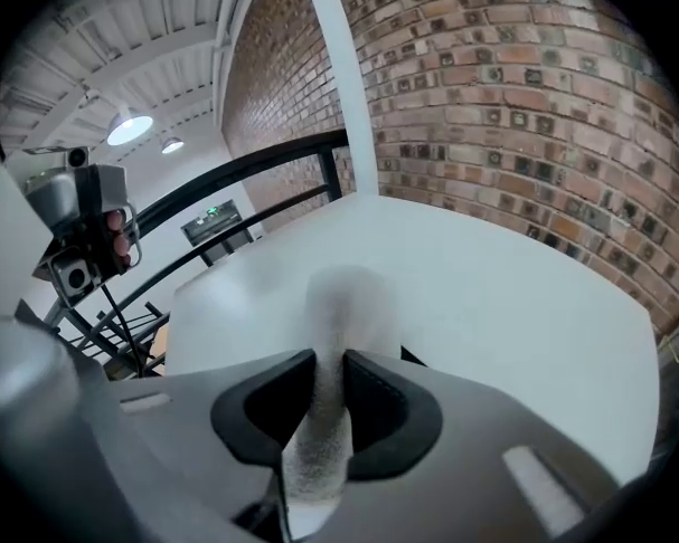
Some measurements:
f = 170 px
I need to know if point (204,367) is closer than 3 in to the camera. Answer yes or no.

no

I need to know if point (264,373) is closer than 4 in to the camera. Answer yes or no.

yes

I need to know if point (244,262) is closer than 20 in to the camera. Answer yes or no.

yes

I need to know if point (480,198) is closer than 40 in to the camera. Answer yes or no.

yes

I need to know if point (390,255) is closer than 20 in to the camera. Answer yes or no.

yes

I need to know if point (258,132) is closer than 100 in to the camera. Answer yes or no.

yes

